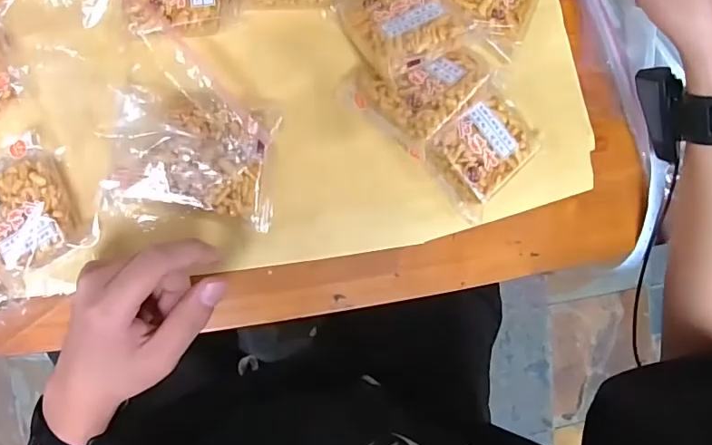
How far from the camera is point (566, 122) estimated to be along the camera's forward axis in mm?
414

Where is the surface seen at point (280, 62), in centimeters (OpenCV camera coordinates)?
(-5.2, -11.3, 38.1)

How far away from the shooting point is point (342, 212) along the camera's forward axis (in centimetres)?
38.7

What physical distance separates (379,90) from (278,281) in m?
0.148

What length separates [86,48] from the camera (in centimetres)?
35.0

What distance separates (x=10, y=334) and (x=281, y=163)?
238 millimetres

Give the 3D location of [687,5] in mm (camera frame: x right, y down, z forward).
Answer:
(232, -148, 317)

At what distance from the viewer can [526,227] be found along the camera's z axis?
410mm

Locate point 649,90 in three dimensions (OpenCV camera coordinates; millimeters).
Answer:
(225, -99, 377)

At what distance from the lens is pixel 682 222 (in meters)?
0.378

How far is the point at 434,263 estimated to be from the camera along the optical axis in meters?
0.400

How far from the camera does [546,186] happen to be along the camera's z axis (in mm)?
409

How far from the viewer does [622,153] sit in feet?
1.395

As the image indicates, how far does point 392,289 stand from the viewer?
1.299ft
